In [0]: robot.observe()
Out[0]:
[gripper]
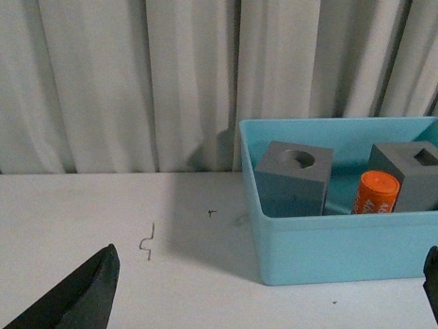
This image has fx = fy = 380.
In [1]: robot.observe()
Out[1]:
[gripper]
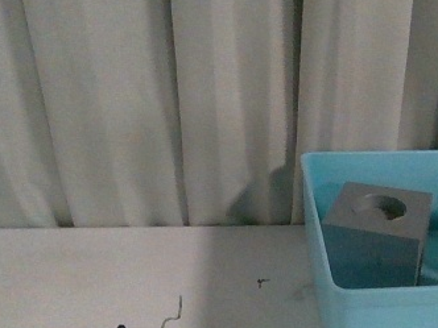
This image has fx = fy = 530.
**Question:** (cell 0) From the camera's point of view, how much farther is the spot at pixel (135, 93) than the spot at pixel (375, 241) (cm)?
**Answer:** 16.8

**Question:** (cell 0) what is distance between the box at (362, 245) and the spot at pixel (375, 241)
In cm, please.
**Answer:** 1.4

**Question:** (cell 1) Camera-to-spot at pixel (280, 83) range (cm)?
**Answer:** 53.5

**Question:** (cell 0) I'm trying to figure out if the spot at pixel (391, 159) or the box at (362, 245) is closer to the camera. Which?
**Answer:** box at (362, 245)

